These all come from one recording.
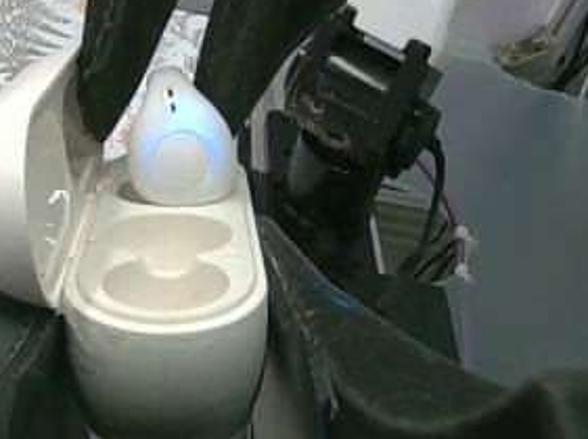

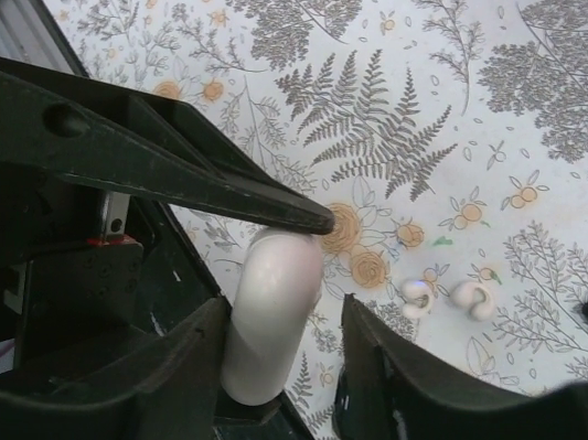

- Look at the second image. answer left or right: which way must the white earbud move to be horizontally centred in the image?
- Left
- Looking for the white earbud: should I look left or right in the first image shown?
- Left
